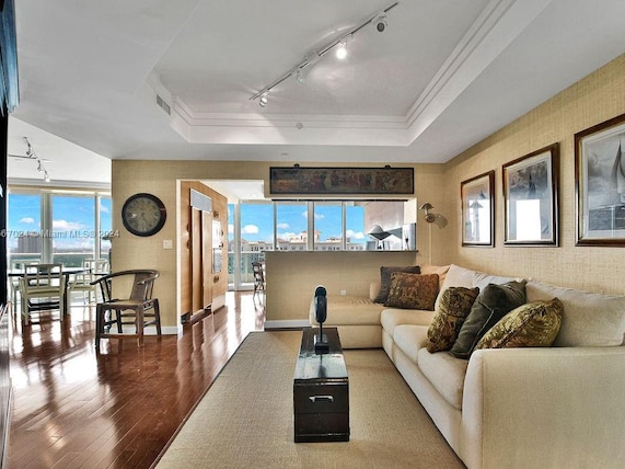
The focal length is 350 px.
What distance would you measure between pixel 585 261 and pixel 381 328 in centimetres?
212

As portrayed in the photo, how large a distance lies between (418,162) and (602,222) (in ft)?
9.82

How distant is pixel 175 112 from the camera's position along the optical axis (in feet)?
12.4

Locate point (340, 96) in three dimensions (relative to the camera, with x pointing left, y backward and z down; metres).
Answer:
(-0.30, -3.67, -1.44)

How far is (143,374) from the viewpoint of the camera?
11.4 feet

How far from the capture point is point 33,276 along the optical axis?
5.99 meters

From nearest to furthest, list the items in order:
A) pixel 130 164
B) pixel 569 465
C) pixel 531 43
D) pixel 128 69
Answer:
pixel 569 465 → pixel 531 43 → pixel 128 69 → pixel 130 164

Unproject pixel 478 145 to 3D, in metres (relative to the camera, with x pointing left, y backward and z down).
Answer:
(-1.98, -4.07, -1.06)

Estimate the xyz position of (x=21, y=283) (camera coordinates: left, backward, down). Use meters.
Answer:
(4.75, -5.94, 0.80)

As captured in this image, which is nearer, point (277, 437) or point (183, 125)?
point (277, 437)

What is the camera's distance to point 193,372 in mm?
3488

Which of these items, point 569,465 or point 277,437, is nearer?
point 569,465

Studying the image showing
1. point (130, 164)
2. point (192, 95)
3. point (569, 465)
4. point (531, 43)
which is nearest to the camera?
point (569, 465)

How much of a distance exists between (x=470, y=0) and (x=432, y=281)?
9.14 feet

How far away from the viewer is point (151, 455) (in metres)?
2.17

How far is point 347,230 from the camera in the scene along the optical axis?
6.88m

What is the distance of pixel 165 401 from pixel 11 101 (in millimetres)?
2476

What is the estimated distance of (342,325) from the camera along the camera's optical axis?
402 centimetres

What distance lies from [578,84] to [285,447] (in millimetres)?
3248

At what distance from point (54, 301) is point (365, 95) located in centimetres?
711

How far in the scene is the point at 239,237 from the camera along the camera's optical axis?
9492 millimetres

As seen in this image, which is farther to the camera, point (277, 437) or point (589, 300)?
point (277, 437)

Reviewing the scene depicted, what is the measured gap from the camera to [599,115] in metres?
2.34
